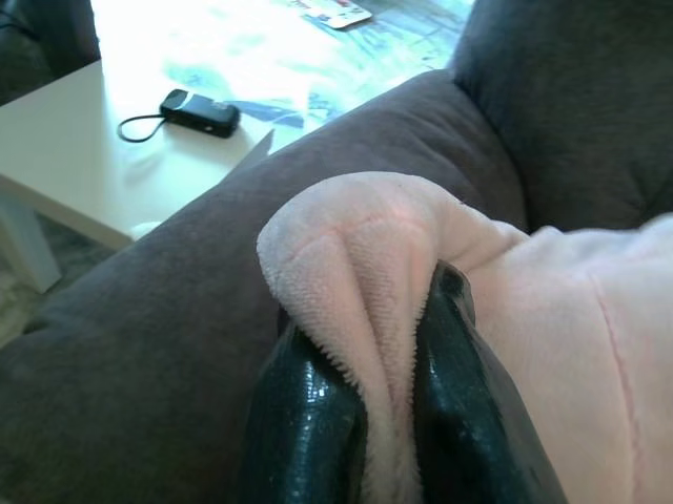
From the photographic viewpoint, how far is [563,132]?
1.641 ft

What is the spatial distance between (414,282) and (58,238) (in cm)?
105.0

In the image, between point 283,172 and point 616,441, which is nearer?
point 616,441

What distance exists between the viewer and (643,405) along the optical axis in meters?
0.08

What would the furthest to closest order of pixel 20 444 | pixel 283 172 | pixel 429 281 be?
1. pixel 283 172
2. pixel 20 444
3. pixel 429 281

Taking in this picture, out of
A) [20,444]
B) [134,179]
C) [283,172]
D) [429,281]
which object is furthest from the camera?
[134,179]

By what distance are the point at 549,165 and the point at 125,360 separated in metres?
0.50

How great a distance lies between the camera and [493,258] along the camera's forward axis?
115 mm

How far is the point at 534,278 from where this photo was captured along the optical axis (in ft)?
0.35

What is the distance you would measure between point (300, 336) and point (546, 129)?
1.759 ft

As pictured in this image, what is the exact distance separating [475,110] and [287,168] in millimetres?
309

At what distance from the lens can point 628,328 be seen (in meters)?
0.09

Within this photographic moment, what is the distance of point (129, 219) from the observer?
56.2cm

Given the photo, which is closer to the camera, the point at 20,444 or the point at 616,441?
the point at 616,441

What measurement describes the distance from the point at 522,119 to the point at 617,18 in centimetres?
13.5

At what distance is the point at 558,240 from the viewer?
12.2 centimetres

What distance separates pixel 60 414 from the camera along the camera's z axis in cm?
20.2

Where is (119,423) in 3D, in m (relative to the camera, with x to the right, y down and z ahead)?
(-0.107, 0.085, 0.203)

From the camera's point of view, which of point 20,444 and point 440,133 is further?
point 440,133

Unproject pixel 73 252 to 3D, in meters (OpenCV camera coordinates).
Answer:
(-0.570, 0.010, 0.902)

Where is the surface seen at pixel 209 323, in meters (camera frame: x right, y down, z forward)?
(-0.074, 0.043, 0.241)

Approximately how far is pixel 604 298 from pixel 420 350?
58 mm

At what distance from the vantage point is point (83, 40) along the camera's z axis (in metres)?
0.76
